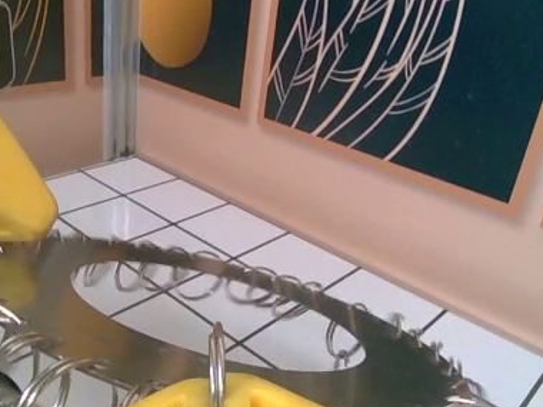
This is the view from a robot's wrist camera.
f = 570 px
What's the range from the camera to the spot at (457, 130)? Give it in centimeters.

About 57 cm.

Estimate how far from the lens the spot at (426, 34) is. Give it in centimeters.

It's about 57 cm away.

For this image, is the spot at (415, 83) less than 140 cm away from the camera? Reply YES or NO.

YES

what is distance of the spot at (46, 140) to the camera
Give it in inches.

Somewhere near 32 in.

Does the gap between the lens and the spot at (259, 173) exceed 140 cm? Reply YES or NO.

NO

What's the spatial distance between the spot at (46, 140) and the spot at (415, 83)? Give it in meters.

approx 0.53 m

